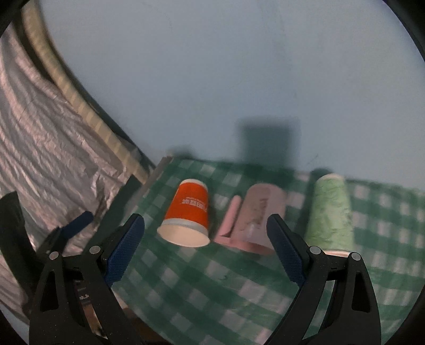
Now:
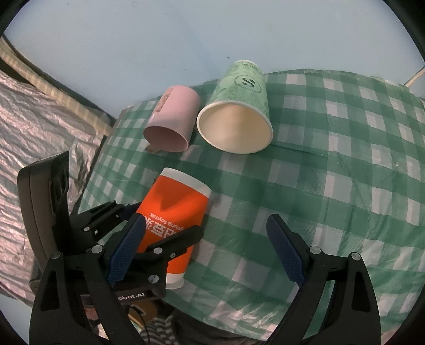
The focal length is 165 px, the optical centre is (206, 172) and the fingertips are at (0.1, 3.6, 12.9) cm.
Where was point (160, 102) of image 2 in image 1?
[256, 207]
